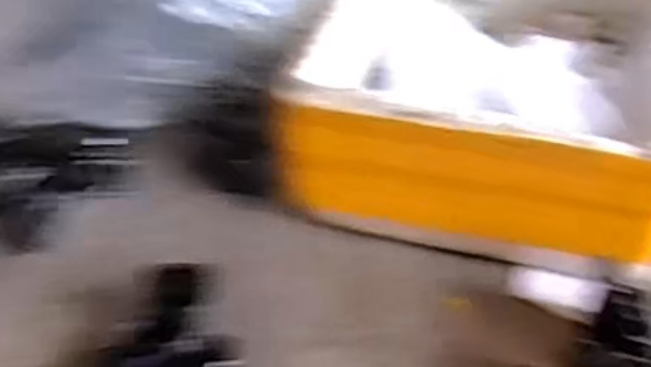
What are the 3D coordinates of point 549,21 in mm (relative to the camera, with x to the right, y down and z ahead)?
(174, -127, 619)

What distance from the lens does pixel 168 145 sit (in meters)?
0.557

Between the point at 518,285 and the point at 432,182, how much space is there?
0.081m

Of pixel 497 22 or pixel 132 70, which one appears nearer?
pixel 132 70

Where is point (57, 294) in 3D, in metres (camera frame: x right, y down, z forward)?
(-0.150, 0.063, 0.478)

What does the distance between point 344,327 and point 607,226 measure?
0.161 metres

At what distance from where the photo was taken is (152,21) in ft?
1.715

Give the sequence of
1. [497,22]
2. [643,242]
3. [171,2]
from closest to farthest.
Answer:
[643,242] → [171,2] → [497,22]

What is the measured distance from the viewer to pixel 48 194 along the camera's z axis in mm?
530

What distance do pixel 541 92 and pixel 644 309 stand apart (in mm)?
169

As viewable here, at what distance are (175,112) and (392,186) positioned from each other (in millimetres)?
161

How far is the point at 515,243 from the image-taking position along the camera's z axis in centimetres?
48.1

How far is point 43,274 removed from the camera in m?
0.488

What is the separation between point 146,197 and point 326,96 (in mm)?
150

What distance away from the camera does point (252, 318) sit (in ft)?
1.519

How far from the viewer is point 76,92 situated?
1.735 feet

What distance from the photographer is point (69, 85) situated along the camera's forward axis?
52.6 centimetres

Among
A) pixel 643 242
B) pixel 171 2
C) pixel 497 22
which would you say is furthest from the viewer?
pixel 497 22

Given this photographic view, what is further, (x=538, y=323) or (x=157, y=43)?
(x=157, y=43)

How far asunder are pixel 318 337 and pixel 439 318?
0.073 metres

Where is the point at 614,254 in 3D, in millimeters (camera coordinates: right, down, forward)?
(167, 41, 451)

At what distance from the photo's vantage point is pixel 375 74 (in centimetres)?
54.3

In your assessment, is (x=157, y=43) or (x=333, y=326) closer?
(x=333, y=326)
